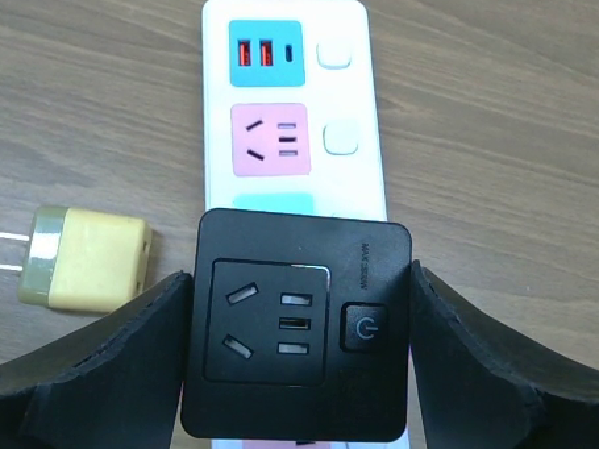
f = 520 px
Question: What lateral correction lines the TCP up with the yellow plug?
Answer: 3.4 inches to the left

Question: In this picture, how far from the camera is the black square plug adapter?
Answer: Approximately 5.2 inches

Question: Project the fingertip-to-yellow plug vector onto the approach axis: how long is it?
Answer: Approximately 1.6 inches

